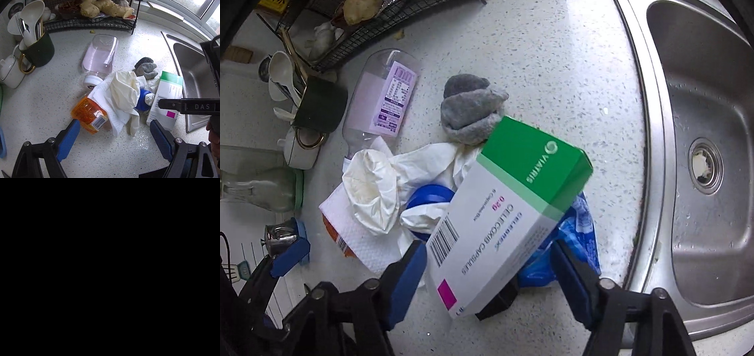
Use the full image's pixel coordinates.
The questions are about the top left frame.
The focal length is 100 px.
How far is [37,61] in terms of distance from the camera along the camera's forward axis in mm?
212

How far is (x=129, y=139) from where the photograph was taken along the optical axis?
0.650ft

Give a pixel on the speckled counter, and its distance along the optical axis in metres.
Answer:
(49, 97), 0.212 metres

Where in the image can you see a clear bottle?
[99,56]

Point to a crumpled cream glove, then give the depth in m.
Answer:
(125,88), 0.169 m

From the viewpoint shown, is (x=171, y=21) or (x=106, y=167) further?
(x=171, y=21)

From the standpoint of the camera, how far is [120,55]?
274 mm

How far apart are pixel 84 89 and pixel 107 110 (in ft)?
0.298

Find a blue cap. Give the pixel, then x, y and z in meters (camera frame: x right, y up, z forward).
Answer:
(142, 100), at (0.070, -0.025, 0.200)

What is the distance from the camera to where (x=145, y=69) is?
234mm

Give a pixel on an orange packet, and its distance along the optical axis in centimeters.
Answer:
[87, 113], 15.3 centimeters

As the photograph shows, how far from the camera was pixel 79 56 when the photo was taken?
26.2 centimetres

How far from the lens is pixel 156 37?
1.087 ft

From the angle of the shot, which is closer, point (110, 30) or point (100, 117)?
point (100, 117)

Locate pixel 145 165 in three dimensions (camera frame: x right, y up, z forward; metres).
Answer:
(0.087, -0.192, 0.175)

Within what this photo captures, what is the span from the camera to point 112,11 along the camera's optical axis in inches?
8.70

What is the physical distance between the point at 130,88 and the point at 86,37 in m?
0.245

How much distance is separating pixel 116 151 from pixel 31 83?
29.5 centimetres

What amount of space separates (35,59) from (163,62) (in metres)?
0.391

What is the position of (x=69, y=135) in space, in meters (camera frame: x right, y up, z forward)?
(-0.041, -0.046, 0.084)

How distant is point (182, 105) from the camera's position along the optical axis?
0.441 ft

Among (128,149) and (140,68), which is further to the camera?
(140,68)

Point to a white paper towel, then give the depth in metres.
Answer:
(103, 94), 0.181 metres
